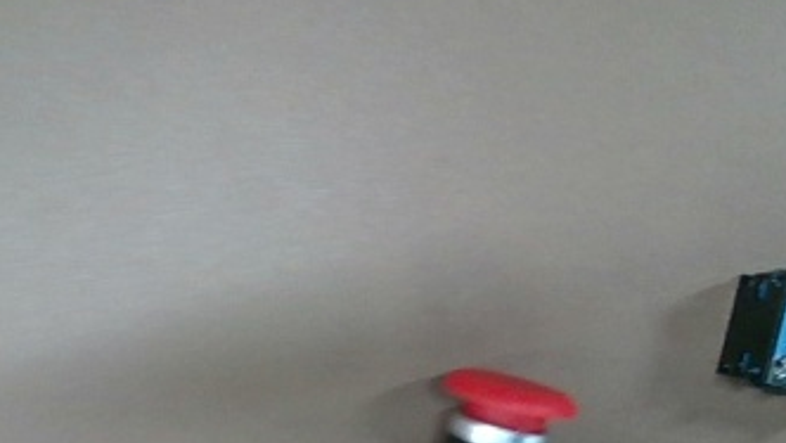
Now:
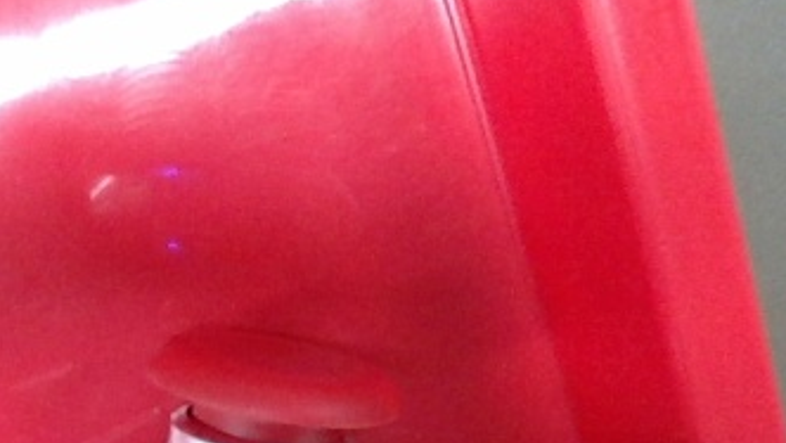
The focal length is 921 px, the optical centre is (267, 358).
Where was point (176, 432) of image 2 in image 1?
moved
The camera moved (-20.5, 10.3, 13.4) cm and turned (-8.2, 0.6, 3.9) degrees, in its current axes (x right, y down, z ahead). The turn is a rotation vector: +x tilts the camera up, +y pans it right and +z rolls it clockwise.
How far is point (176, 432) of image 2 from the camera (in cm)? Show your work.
Same point in image 1: it moved, so can't triangulate
Depth ≈ 13.6 cm
